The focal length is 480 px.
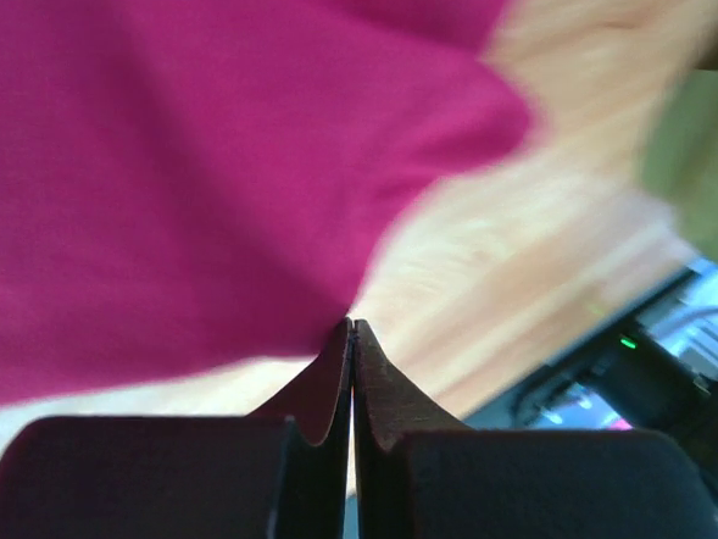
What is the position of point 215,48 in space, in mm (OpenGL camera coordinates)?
(-25, 38, -80)

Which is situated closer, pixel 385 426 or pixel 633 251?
pixel 385 426

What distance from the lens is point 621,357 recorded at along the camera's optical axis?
0.36m

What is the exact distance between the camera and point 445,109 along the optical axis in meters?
0.11

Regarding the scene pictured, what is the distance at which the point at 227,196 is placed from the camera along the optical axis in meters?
0.10

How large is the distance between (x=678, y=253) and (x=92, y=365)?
396mm

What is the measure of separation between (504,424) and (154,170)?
1.209 ft

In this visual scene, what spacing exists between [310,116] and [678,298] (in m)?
0.44

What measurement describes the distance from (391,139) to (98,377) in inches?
3.44

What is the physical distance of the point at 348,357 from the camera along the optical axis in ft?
0.36

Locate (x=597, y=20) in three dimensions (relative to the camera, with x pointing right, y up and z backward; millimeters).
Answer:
(68, 71, -135)

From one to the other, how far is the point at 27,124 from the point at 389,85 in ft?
0.22

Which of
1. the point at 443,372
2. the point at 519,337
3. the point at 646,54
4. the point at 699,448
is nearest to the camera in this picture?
the point at 646,54

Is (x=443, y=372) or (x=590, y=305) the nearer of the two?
(x=443, y=372)

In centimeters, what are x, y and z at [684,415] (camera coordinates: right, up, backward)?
(22.6, -10.1, -32.8)

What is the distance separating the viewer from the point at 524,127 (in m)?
0.13

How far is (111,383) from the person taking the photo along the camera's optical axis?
0.11 meters

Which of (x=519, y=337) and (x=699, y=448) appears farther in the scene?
(x=699, y=448)

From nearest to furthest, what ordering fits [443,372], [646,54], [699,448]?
[646,54] < [443,372] < [699,448]

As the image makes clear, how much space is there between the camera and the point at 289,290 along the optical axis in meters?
0.12

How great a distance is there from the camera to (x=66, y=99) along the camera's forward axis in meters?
0.07

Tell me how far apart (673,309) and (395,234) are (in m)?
0.39

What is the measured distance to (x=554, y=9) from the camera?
12.2cm
